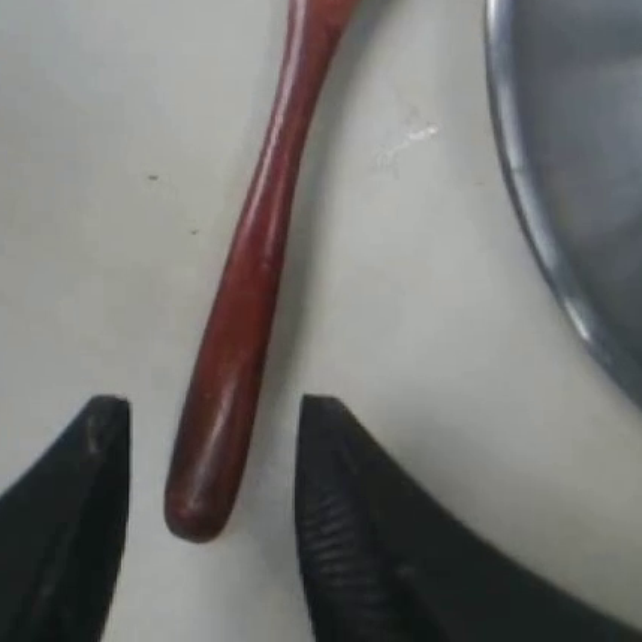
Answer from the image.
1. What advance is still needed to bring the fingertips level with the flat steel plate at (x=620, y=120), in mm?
39 mm
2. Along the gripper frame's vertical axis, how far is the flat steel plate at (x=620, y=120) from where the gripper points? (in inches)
Up by 1.8 in
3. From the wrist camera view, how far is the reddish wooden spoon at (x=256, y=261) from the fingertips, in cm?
3.7 cm
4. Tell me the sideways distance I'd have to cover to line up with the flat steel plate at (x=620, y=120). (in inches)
Right by 3.0 in
